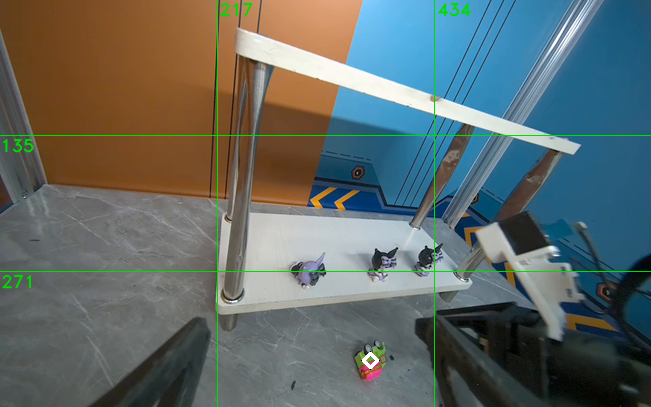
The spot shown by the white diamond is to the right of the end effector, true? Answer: Yes.
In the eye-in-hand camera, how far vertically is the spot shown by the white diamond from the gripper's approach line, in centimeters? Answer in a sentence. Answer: The vertical component of the spot shown by the white diamond's offset from the gripper axis, in the wrist image, is 25.9 centimeters down.
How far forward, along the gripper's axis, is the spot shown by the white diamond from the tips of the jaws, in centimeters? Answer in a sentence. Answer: The remaining forward travel before the fingers are even with the spot shown by the white diamond is 13.7 centimeters.
